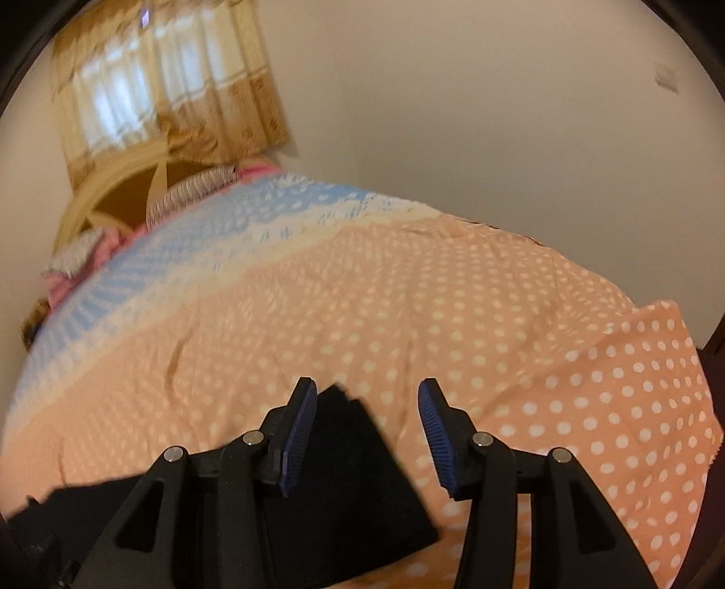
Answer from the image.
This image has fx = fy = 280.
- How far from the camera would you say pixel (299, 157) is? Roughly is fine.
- 163cm.
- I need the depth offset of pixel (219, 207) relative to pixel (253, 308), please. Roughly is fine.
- 50cm.
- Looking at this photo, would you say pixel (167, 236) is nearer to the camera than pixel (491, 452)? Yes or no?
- No.
